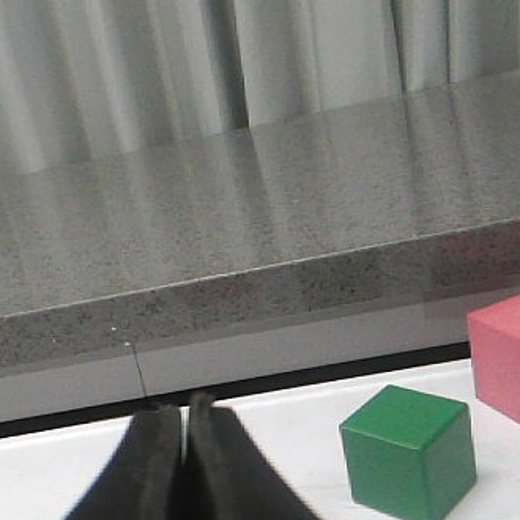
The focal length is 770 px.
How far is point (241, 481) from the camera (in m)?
0.093
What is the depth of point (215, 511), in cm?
8.7
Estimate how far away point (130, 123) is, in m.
1.150
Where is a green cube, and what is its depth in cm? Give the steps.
Pixel: (407, 442)
Opposite edges: (342, 439), (475, 472)
Size in the image = sqrt((475 - 342)**2 + (472 - 439)**2) = 137 px
Real size ~ 7.3 cm
Depth = focal length * real size / size in the image = 770 * 7.3 / 137 = 41.0 cm
